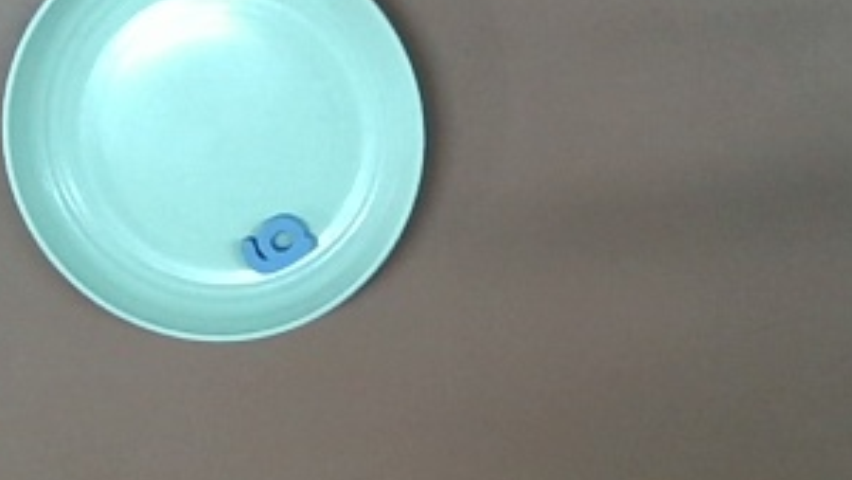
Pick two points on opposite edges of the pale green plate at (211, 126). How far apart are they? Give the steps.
True span ≈ 19.8 cm
Edge pixels: (4, 132), (421, 132)
Span in pixels = 421 − 4 = 417 px
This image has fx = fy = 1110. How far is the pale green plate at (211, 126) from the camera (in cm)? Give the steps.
Distance from the camera = focal length × true span ÷ span in pixels = 1110 × 19.8 ÷ 417 = 52.7 cm
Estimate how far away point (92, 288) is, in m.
0.536
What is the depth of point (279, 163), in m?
0.541
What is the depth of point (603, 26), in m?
0.530
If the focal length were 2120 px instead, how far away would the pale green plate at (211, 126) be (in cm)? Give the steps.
Distance from the camera = focal length × true span ÷ span in pixels = 2120 × 19.8 ÷ 417 = 100.7 cm
